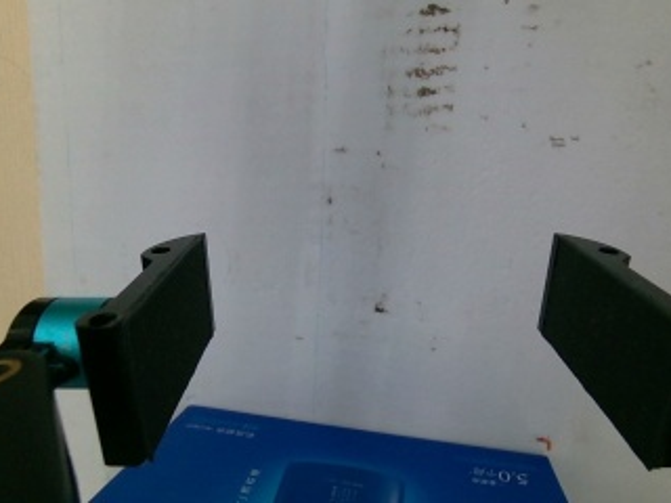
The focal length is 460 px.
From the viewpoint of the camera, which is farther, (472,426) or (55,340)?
(472,426)

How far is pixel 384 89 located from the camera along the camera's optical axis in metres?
0.270

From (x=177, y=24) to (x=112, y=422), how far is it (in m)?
0.281

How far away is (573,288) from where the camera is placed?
9.6 cm

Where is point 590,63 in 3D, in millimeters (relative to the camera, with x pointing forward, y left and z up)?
(251, -142, 104)

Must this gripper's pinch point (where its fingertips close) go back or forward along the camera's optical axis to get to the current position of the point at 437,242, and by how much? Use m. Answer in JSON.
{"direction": "forward", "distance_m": 0.165}

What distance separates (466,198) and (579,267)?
0.603ft

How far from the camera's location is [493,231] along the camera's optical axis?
273mm

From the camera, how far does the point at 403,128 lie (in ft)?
0.892

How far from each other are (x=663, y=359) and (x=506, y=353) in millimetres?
224

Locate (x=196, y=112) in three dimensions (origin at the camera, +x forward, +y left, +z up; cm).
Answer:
(29.2, 8.9, 8.9)

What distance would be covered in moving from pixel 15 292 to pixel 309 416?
0.806 feet

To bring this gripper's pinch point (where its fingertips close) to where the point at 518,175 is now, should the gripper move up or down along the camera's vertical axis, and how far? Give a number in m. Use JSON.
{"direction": "up", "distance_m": 0.052}

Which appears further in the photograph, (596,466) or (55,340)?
(596,466)

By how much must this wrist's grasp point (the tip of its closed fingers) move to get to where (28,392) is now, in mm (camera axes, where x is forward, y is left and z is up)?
(-54, 50, -11)

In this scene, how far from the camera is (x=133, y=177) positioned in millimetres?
306

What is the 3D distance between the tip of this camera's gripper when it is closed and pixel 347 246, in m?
0.176

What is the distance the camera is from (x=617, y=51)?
9.75 inches

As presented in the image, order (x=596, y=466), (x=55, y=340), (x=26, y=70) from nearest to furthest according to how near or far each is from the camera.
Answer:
(x=55, y=340), (x=596, y=466), (x=26, y=70)

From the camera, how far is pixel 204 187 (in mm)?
298

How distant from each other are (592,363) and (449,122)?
0.668 feet

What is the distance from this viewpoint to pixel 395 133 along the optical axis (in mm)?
273

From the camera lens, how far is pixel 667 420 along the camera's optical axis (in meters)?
0.070

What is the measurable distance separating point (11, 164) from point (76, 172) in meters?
0.062

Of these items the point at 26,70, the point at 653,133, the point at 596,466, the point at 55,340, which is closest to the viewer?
the point at 55,340

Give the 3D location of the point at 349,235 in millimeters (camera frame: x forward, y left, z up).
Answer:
(288, -9, 10)
